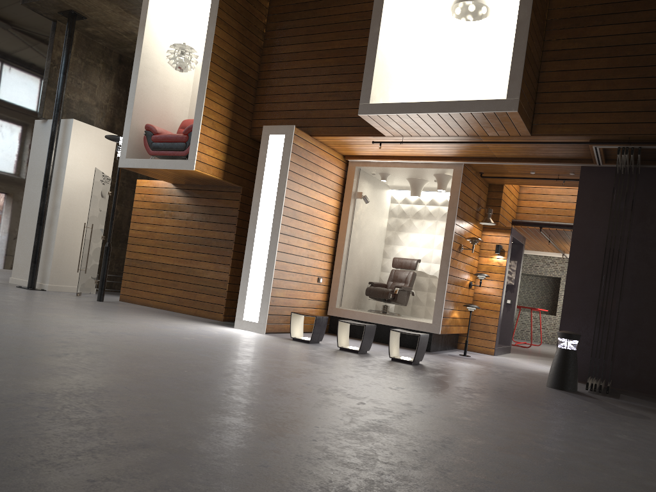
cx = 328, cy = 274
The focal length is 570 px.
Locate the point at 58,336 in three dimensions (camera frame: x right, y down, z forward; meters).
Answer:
(-2.55, 0.59, 5.37)

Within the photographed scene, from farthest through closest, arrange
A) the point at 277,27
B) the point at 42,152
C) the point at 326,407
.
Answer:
the point at 42,152 > the point at 277,27 > the point at 326,407

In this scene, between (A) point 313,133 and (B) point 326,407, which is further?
(A) point 313,133

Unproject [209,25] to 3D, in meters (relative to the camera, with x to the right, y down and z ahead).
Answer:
(-1.75, -3.67, 8.37)

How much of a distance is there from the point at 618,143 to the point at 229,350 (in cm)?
514

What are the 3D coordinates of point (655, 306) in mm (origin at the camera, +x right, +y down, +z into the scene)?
(4375, 429, 7575)

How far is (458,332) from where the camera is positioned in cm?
971

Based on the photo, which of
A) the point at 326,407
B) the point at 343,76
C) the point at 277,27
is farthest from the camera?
the point at 277,27

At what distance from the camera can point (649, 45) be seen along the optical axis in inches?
260

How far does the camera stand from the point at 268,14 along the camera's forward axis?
367 inches

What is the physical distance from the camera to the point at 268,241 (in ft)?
27.4

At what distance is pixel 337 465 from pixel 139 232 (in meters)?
8.55

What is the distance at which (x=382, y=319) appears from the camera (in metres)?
9.28

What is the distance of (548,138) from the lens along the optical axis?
7.18 metres

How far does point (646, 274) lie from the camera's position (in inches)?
301

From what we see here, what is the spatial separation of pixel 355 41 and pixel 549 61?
2857 mm

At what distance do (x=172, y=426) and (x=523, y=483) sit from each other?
181 centimetres

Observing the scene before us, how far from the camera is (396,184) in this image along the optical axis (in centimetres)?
1081

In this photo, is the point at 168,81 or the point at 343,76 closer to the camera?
the point at 343,76

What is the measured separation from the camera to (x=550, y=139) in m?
7.22

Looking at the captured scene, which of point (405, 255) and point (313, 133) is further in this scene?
point (405, 255)

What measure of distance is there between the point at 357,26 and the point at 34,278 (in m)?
7.11

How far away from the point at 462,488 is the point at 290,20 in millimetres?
8320
